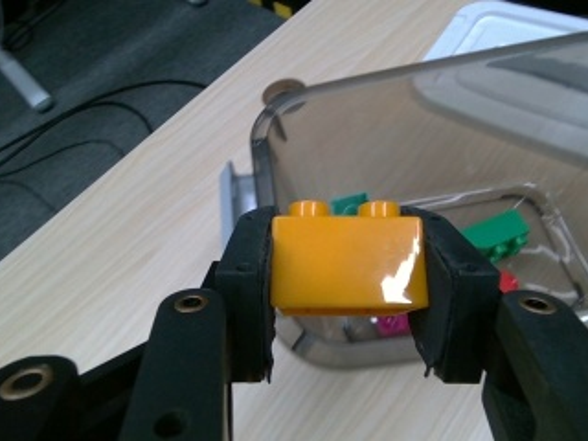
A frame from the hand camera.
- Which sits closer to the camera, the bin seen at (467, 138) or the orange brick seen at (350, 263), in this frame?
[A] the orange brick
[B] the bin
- A
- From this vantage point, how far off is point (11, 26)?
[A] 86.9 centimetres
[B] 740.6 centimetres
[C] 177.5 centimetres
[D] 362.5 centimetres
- C
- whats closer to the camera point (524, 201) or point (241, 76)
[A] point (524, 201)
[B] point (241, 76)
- A
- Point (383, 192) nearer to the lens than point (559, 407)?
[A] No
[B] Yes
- A
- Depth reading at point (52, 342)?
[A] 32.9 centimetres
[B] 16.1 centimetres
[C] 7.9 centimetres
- A
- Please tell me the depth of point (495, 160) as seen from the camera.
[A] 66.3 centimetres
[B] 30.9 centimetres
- B
